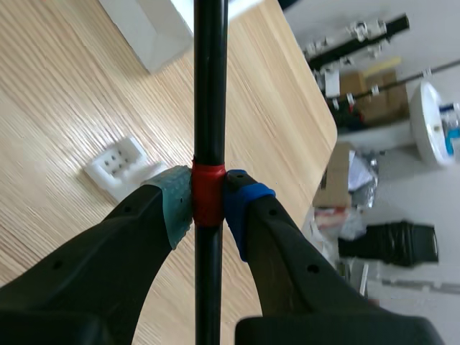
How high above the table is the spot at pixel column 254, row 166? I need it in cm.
about 0.0 cm
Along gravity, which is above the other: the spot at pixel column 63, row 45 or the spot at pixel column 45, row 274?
the spot at pixel column 45, row 274
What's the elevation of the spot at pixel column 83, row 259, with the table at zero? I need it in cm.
about 18.9 cm
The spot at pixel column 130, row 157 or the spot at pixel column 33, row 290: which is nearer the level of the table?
the spot at pixel column 130, row 157
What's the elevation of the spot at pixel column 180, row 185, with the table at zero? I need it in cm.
about 17.2 cm
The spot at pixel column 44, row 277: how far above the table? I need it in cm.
about 18.8 cm
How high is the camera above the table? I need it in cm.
about 25.7 cm
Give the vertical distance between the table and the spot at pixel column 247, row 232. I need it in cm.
about 19.2 cm
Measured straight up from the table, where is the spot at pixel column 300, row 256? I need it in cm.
about 22.1 cm
